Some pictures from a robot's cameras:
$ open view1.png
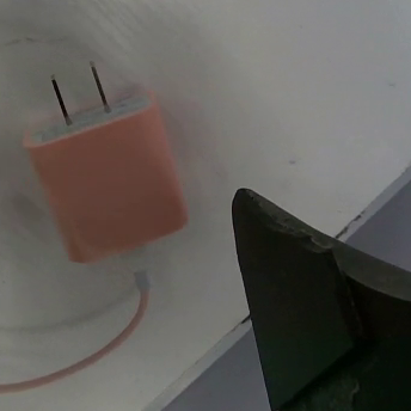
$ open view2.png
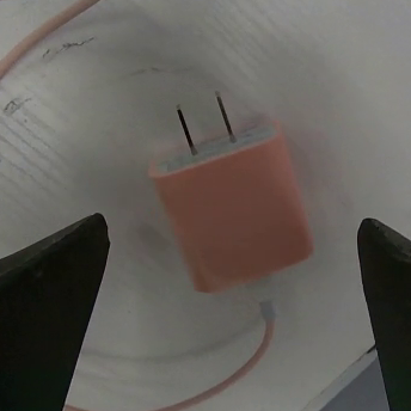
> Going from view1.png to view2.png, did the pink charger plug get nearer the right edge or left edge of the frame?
Right edge.
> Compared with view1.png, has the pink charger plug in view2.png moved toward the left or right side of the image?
Right.
